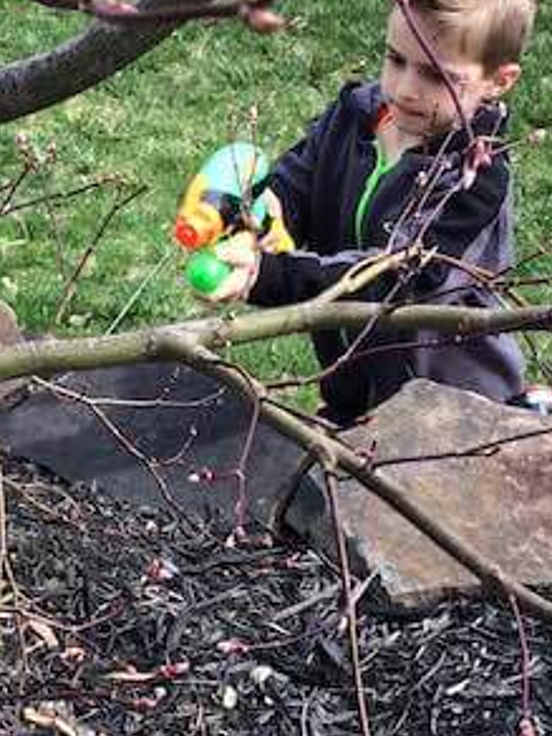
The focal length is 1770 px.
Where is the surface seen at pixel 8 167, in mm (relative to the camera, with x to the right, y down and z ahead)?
(-841, -629, 5533)

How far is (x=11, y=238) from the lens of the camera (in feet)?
17.4

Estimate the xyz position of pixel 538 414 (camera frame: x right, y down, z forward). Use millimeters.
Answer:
(538, 94, 3696)

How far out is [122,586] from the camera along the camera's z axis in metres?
3.52

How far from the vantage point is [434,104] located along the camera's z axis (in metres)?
3.48

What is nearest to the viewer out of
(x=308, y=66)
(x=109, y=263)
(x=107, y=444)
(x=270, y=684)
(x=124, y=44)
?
(x=124, y=44)

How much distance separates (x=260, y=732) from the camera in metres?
3.22

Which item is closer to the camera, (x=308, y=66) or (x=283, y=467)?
(x=283, y=467)

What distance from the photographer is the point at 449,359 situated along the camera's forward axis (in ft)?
13.3

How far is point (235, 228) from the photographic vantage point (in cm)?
368

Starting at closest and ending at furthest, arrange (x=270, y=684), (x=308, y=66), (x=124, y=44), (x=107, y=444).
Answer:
(x=124, y=44)
(x=270, y=684)
(x=107, y=444)
(x=308, y=66)

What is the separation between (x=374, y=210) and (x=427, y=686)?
1007 millimetres

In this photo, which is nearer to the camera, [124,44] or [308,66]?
[124,44]

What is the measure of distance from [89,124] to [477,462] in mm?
2558

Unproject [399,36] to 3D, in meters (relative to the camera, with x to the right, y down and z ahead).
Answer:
(0.24, -0.65, 3.45)

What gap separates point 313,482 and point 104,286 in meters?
1.58

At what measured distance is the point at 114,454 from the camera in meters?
3.91

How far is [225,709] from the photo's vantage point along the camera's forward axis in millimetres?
3257

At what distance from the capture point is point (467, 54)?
140 inches

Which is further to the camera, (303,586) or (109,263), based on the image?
(109,263)

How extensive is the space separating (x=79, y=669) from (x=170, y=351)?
4.83ft

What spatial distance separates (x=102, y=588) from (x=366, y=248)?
35.1 inches

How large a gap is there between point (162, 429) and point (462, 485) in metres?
0.69
